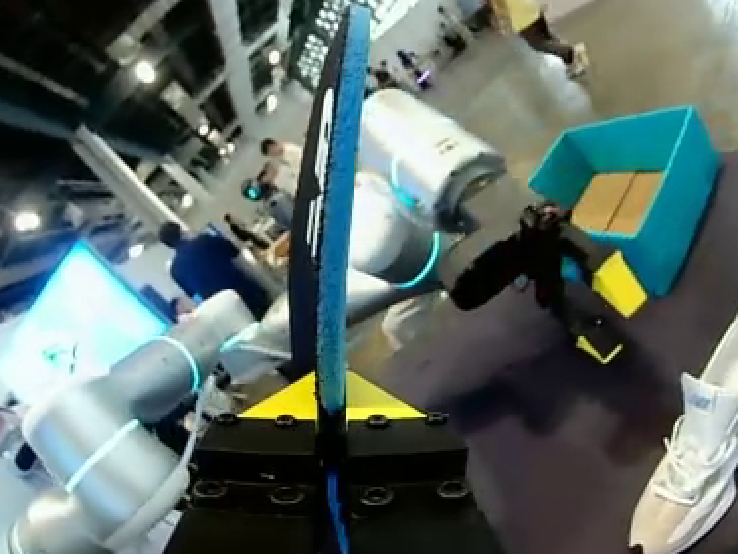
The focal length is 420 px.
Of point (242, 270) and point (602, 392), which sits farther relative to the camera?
point (242, 270)

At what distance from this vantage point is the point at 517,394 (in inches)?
26.18

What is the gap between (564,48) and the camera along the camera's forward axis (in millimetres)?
3507

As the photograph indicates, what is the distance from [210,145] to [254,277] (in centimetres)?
534.1

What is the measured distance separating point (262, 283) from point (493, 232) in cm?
298.8

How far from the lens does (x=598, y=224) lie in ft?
2.508

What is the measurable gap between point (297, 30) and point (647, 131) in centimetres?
793.7

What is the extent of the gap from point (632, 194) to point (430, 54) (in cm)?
731.8

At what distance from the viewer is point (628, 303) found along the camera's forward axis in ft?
0.931

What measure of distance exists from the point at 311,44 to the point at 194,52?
88.94 inches

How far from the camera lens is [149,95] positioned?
626.8 centimetres

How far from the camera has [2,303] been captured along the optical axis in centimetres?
526.2

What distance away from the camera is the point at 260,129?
23.927 feet

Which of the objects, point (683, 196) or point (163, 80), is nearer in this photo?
point (683, 196)

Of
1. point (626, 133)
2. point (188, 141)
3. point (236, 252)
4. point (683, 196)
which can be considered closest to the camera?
point (683, 196)

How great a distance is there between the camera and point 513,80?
484.6cm

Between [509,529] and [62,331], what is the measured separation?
214.0 cm

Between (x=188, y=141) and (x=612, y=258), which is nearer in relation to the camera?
(x=612, y=258)

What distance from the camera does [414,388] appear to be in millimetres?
909

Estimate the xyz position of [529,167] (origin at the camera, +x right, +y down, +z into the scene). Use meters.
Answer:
(1.278, -0.829, 3.037)

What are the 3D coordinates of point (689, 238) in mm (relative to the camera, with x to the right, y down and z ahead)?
(524, -41, 530)

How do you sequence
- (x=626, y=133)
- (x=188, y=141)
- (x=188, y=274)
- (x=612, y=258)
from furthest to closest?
(x=188, y=141) > (x=188, y=274) > (x=626, y=133) > (x=612, y=258)

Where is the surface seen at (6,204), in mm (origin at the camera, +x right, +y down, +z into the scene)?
(-5633, -917, 4622)
